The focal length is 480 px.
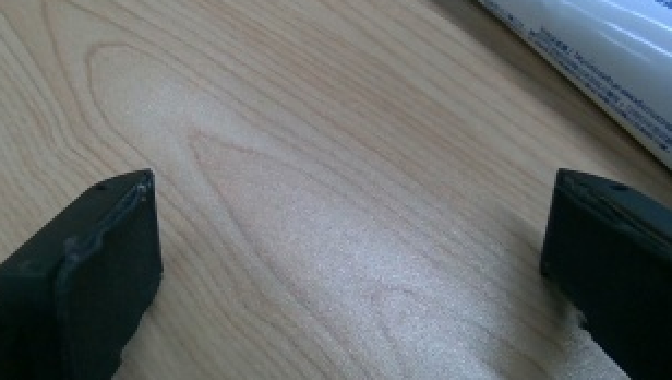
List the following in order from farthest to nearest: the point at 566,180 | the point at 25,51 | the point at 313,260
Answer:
1. the point at 25,51
2. the point at 313,260
3. the point at 566,180

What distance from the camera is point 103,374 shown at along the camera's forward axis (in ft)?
0.22

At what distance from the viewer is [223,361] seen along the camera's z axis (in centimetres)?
9.3

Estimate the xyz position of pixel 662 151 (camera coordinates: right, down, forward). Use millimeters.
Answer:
(71, -8, 107)

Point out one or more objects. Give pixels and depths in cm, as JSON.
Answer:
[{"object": "tube", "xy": [612, 14], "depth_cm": 10.7}]

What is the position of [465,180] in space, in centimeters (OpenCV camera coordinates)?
(3.0, -0.2, 11.3)

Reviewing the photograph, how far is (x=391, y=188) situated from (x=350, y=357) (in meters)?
0.04

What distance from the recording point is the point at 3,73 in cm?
12.2

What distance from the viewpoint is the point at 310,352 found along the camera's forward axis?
0.311ft

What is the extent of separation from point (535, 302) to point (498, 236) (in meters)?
0.01

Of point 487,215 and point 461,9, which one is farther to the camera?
point 461,9

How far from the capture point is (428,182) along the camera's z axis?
0.11m

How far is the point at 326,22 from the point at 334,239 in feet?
0.21

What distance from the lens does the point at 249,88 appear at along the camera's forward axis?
0.402 feet

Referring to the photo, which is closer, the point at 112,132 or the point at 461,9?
the point at 112,132

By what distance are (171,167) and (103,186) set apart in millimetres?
32

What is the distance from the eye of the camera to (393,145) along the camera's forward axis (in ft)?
0.38

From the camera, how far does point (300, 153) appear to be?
0.12 m
